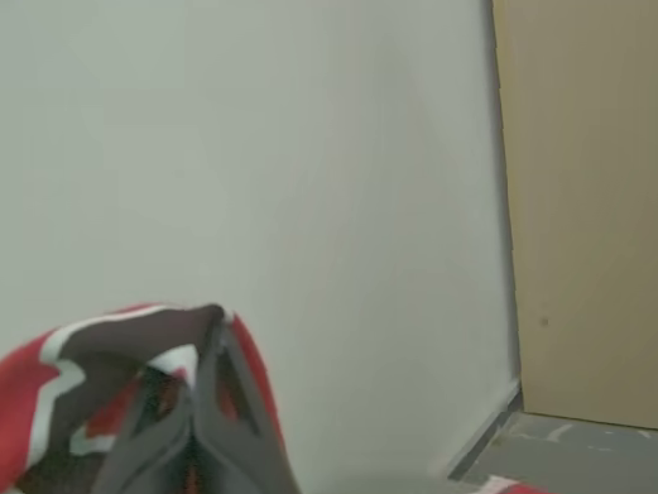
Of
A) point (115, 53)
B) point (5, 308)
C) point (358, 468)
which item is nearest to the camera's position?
point (5, 308)

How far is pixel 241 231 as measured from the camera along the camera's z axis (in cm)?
66.7

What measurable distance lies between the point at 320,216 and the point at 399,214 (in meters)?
0.200

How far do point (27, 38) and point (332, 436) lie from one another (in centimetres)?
59.8

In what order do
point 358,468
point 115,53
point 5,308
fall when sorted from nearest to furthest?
point 5,308, point 115,53, point 358,468

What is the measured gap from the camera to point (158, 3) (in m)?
0.574

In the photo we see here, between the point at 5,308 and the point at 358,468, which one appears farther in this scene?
the point at 358,468

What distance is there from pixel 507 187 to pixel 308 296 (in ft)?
2.143

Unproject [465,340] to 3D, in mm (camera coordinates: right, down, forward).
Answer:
(238, 169, 1147)

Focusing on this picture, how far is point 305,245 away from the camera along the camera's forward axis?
76.3 cm

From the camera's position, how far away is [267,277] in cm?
70.2

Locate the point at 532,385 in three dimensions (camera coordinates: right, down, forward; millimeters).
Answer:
(406, 286, 1321)

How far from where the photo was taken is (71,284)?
488 millimetres

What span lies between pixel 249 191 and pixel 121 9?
0.226 metres

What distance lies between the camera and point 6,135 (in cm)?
44.2

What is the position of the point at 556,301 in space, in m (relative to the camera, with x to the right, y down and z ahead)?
(0.426, 0.110, 1.278)

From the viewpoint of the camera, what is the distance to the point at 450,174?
1089 mm

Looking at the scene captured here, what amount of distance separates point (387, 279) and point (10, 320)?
588mm

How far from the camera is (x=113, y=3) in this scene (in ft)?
1.735

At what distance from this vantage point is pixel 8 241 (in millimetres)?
441

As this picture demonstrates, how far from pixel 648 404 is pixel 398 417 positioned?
1.794 feet

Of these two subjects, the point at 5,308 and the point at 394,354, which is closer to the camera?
the point at 5,308
